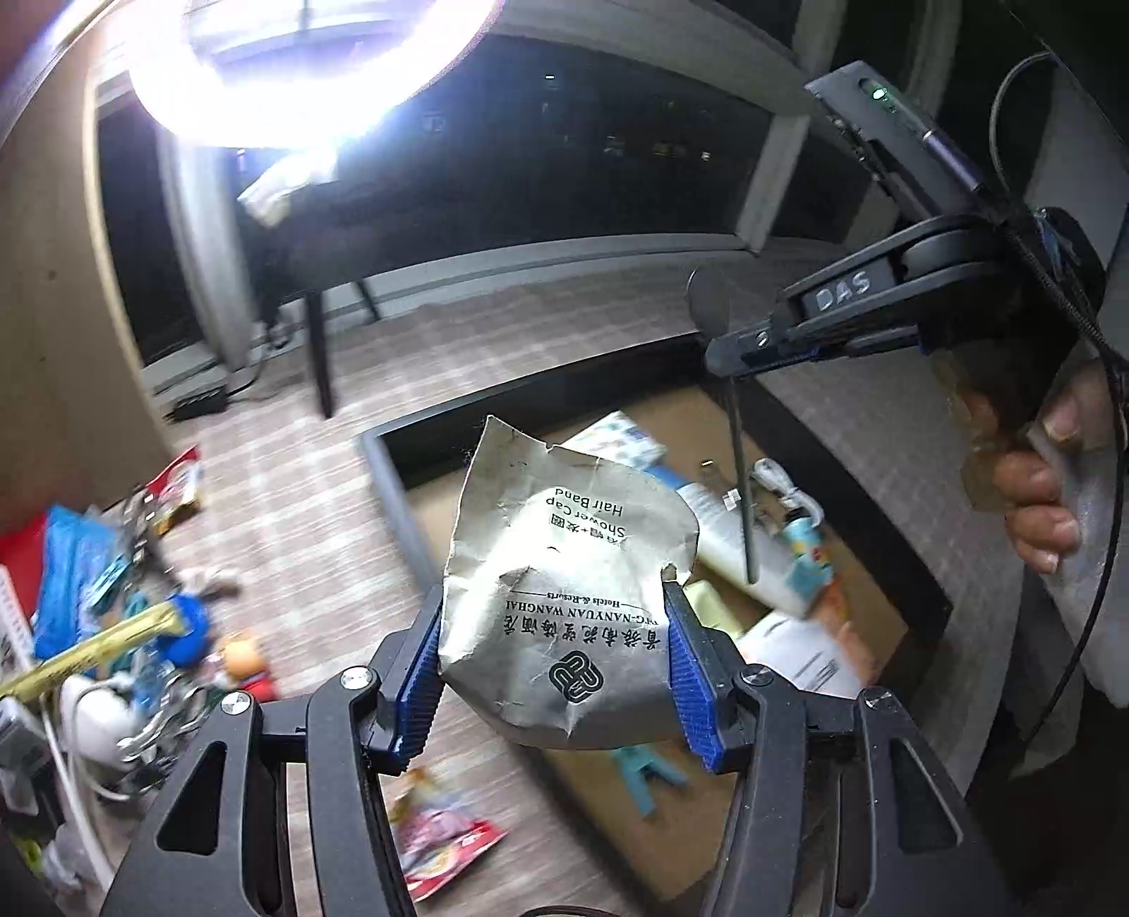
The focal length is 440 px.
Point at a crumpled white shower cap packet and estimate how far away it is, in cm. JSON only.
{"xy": [565, 600], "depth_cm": 9.9}
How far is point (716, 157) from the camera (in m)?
0.551
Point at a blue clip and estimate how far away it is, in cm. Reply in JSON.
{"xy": [646, 769], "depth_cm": 19.5}
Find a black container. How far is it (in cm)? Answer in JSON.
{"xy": [385, 466], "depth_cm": 24.0}
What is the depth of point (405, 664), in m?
0.080
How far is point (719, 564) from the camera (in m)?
0.251
